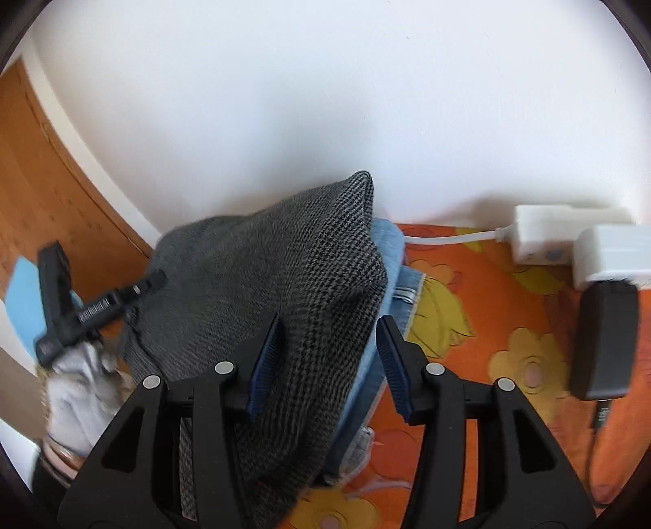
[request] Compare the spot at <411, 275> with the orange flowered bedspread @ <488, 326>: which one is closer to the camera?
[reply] orange flowered bedspread @ <488, 326>
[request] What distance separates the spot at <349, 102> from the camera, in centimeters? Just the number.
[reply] 15.3
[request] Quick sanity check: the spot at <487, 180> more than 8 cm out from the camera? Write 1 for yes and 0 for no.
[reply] 1
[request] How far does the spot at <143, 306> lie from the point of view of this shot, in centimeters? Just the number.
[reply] 19.7
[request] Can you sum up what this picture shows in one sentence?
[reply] A black two-fingered gripper is held over a dark grey textured cloth and some blue denim on an orange flowered cover, with white plugs and a black adapter by a white wall.
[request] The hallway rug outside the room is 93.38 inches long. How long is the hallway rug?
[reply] 93.38 inches
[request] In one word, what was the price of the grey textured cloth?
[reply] Unknown
